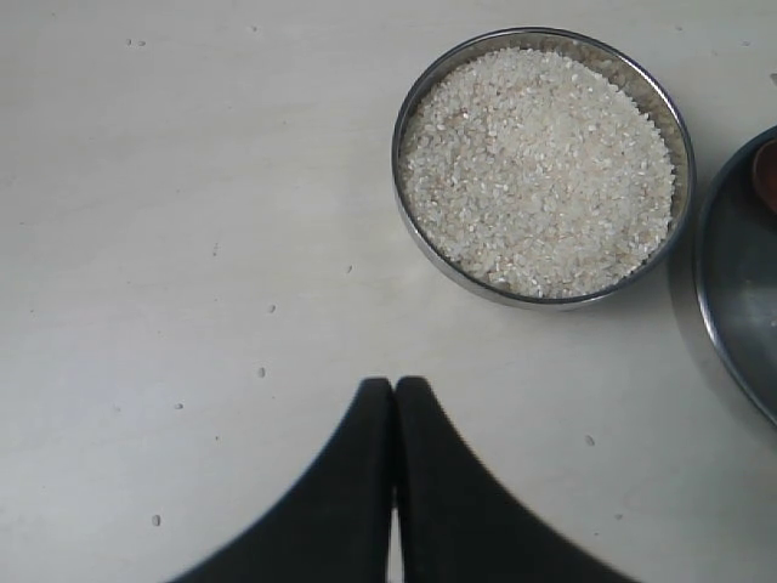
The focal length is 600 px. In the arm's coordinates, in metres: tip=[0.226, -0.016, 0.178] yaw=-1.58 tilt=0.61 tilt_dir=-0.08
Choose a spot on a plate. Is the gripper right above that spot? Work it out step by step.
Plate: pixel (735, 279)
Going straight down, the gripper lands at: (371, 419)
Error right in the picture ≈ 0.191 m
Error up in the picture ≈ 0.073 m
Picture right, in the arm's axes = (cos(yaw), sin(yaw)) = (cos(-1.58), sin(-1.58)) = (-0.009, -1.000)
Picture up, in the arm's axes = (-sin(yaw), cos(yaw)) = (1.000, -0.009)
Move = error right · picture right + error up · picture up = 0.191 · (-0.009, -1.000) + 0.073 · (1.000, -0.009) = (0.071, -0.192) m
Target = tip + move = (0.226, -0.016) + (0.071, -0.192) = (0.297, -0.208) m
Length of the move = √(0.071² + (-0.192)²) = 0.205 m
Lined up (within 0.02 m)? 0.205 ≥ 0.02, so no
